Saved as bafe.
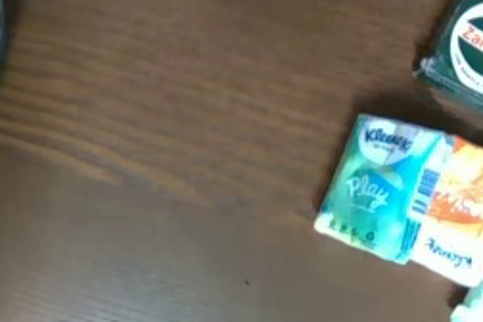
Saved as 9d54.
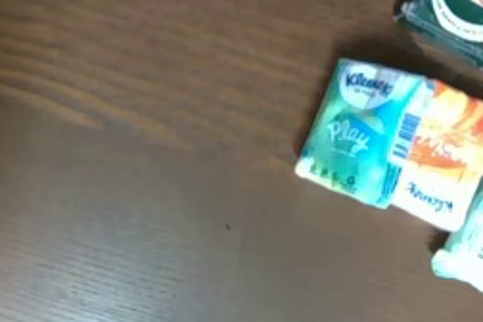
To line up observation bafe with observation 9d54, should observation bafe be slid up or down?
up
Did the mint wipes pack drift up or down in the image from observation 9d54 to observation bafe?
down
